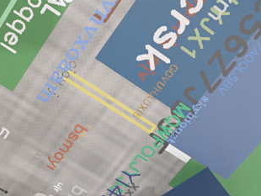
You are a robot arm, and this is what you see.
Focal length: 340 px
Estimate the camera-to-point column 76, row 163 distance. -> I'd say 0.167 m.
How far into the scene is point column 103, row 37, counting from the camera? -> Roughly 0.148 m.
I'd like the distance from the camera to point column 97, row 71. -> Its depth is about 0.153 m.
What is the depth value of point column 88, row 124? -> 0.161 m.
